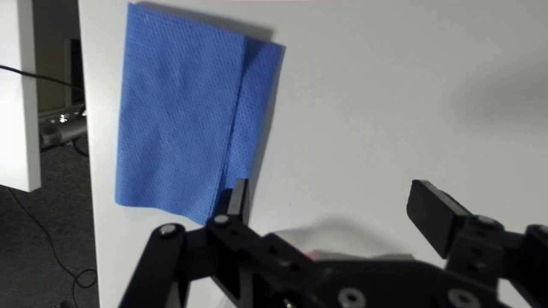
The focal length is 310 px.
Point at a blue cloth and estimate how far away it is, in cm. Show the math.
Position in the image: (200, 69)
Endpoints: (121, 102), (257, 139)
Apparent size = √((257 − 121)² + (139 − 102)²) = 141 px
True size ≈ 13.1 cm
Distance = focal length × true size / apparent size = 310 × 13.1 / 141 = 28.8 cm
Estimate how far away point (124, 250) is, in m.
0.37
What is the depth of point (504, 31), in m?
0.24
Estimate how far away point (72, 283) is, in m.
1.42
